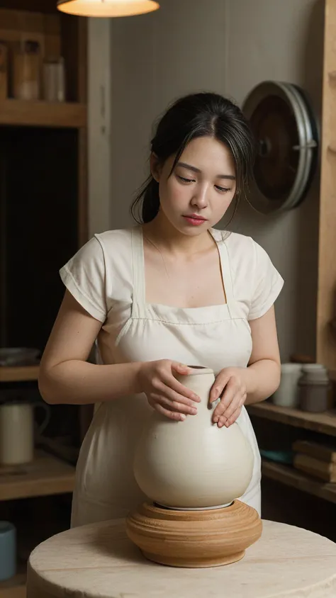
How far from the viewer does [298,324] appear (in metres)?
2.63

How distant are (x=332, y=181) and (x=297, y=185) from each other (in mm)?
121

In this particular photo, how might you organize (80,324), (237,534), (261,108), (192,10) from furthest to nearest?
(192,10) → (261,108) → (80,324) → (237,534)

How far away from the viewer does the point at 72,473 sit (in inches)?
129

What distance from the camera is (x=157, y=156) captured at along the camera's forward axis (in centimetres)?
152

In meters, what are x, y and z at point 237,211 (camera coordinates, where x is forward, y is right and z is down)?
(2.87, 0.25, -0.31)

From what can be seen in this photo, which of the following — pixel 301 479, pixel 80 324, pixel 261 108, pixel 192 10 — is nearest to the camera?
pixel 80 324

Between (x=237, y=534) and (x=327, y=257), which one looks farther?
(x=327, y=257)

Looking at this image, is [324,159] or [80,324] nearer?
[80,324]

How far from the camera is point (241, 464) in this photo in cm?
128

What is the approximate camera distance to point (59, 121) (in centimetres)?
342

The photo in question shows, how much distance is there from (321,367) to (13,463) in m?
1.48

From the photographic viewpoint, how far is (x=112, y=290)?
4.95 feet

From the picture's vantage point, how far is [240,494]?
1.30 metres

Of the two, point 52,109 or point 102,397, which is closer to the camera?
point 102,397

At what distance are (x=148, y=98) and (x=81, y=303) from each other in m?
2.17

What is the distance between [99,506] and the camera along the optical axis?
1.56 meters

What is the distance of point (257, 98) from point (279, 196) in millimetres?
344

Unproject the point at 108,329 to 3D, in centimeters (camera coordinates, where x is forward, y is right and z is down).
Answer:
(153, -11, 6)

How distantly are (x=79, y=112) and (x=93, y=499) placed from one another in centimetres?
224

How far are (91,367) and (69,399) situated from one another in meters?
0.08

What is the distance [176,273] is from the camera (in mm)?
1564

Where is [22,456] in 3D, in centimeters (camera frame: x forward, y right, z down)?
(329, -59, 64)
